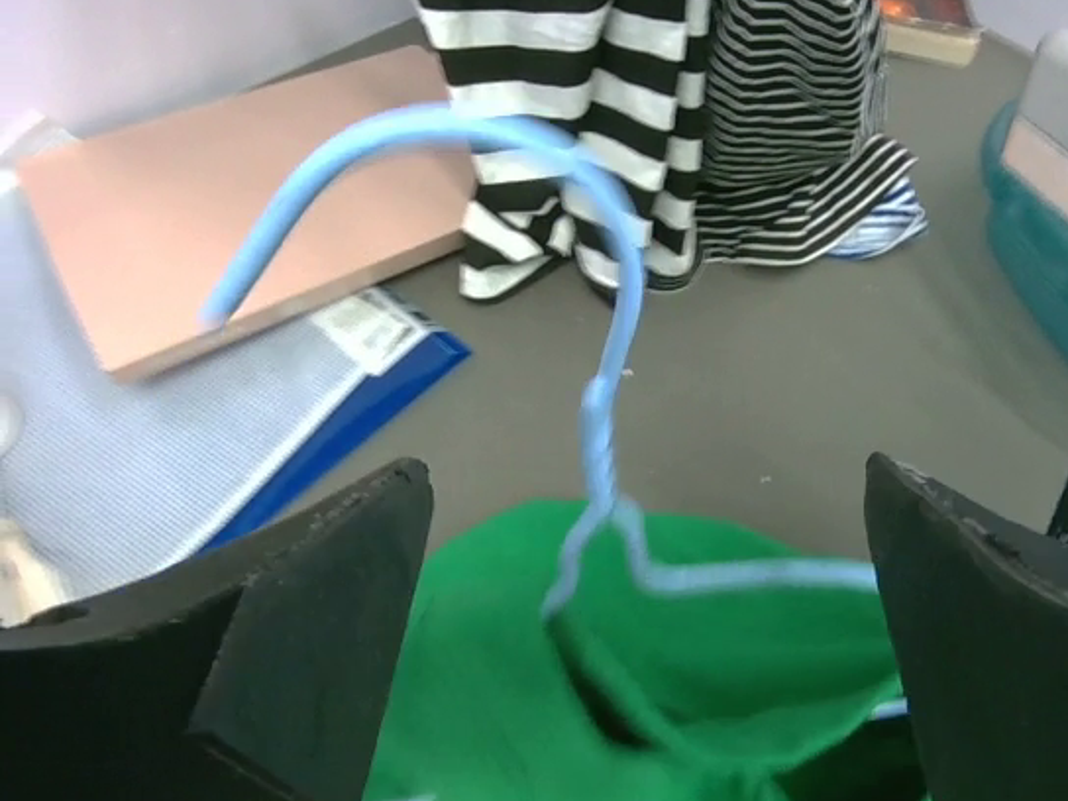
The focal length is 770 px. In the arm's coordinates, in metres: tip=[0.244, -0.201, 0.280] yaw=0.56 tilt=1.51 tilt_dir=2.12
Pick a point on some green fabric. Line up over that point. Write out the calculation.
Green fabric: pixel (642, 719)
Going straight down, the gripper lands at: (625, 746)
Offset right in the picture ≈ 0.008 m
Offset up in the picture ≈ 0.007 m
Picture right, in the arm's axes = (cos(yaw), sin(yaw)) = (cos(0.56), sin(0.56)) = (0.847, 0.531)
Picture up, in the arm's axes = (-sin(yaw), cos(yaw)) = (-0.531, 0.847)
Move = offset right × picture right + offset up × picture up = 0.008 × (0.847, 0.531) + 0.007 × (-0.531, 0.847) = (0.003, 0.010) m
New position = tip + move = (0.244, -0.201) + (0.003, 0.010) = (0.247, -0.191) m
Distance to move = √(0.003² + 0.010²) = 0.010 m
Lined up already (within 0.02 m)? 0.010 < 0.02, so yes
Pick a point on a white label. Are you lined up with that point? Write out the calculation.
White label: pixel (368, 326)
Going straight down, the gripper lands at: (625, 746)
Offset right in the picture ≈ -0.162 m
Offset up in the picture ≈ 0.229 m
Picture right, in the arm's axes = (cos(yaw), sin(yaw)) = (cos(0.56), sin(0.56)) = (0.847, 0.531)
Picture up, in the arm's axes = (-sin(yaw), cos(yaw)) = (-0.531, 0.847)
Move = offset right × picture right + offset up × picture up = -0.162 × (0.847, 0.531) + 0.229 × (-0.531, 0.847) = (-0.259, 0.108) m
New position = tip + move = (0.244, -0.201) + (-0.259, 0.108) = (-0.015, -0.093) m
Distance to move = √((-0.259)² + 0.108²) = 0.281 m
Lined up (within 0.02 m)? 0.281 ≥ 0.02, so no
